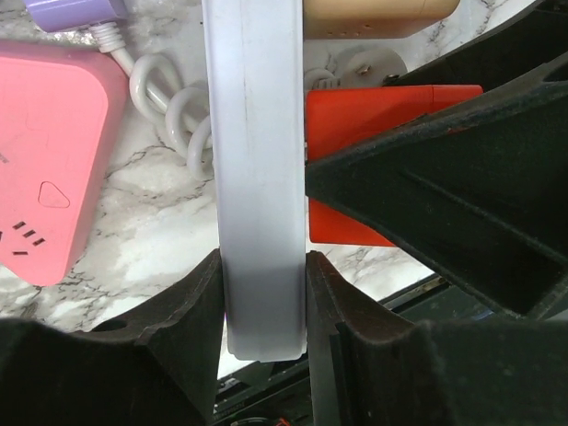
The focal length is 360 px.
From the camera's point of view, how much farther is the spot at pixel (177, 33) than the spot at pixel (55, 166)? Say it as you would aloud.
Three centimetres
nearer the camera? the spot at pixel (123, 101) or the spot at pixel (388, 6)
The spot at pixel (388, 6)
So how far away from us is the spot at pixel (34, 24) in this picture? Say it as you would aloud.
Eighteen centimetres
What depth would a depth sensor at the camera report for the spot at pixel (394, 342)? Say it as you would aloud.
Four centimetres
